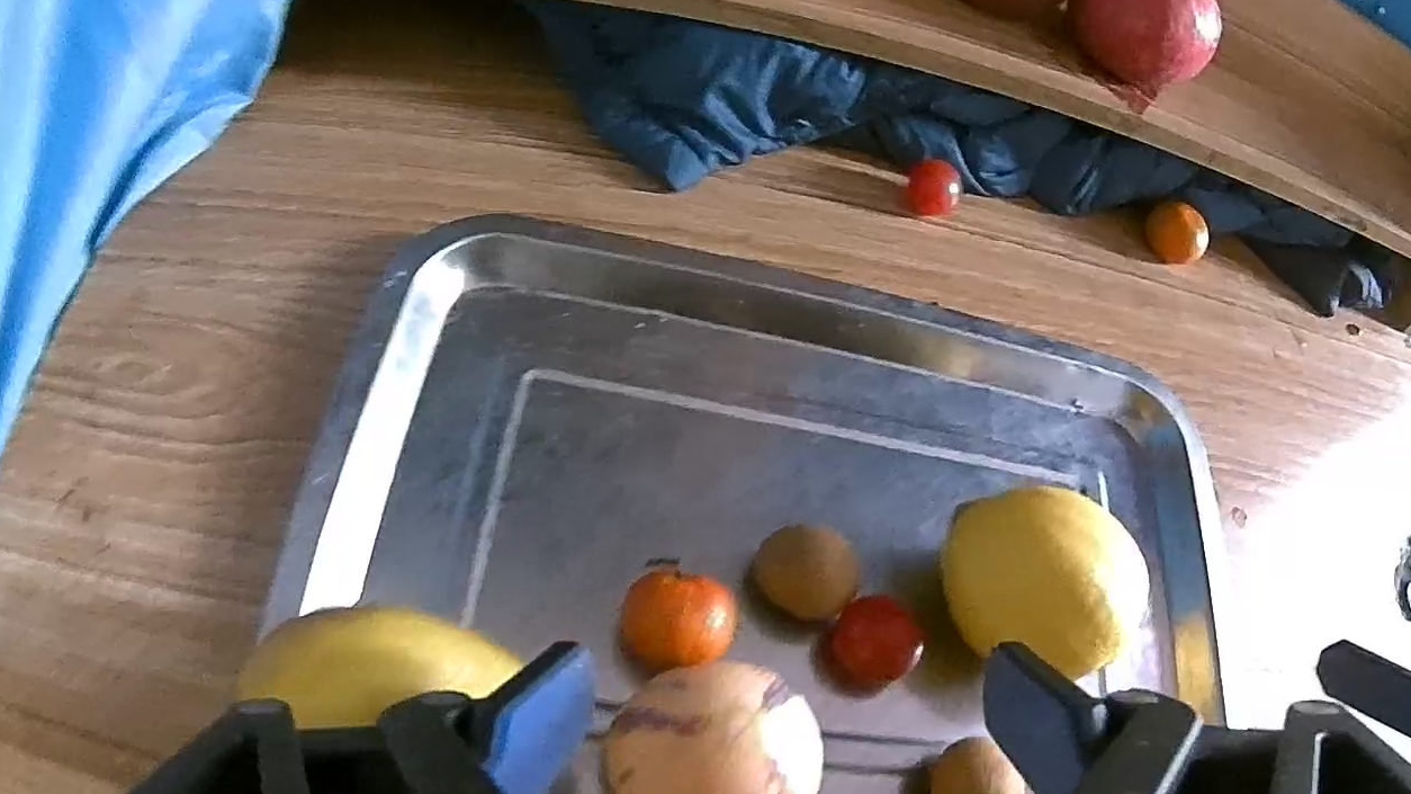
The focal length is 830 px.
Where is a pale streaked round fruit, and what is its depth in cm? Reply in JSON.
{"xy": [715, 761], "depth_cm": 17.4}
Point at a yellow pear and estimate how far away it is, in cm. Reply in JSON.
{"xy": [366, 666], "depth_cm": 15.4}
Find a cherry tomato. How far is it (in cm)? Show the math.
Position in the image: (872, 643)
Edges: (840, 676), (907, 609)
Span in pixels = sqrt((907 - 840)^2 + (676 - 609)^2) = 95 px
Physical span ≈ 2.7 cm
Distance = focal length * physical span / span in pixels = 830 * 2.7 / 95 = 23.6 cm
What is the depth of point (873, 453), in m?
0.278
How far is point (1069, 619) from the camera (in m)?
0.214
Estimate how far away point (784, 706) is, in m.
0.187
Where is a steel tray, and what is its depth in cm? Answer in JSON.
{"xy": [411, 395], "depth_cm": 23.9}
